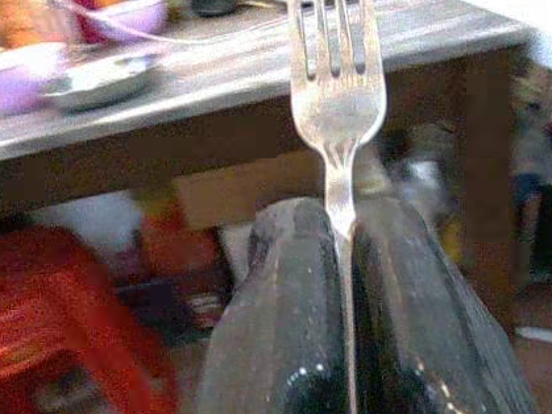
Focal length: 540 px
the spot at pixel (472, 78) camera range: 58.1 cm
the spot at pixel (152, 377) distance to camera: 112.6 cm
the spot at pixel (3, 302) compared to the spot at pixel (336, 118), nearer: the spot at pixel (336, 118)
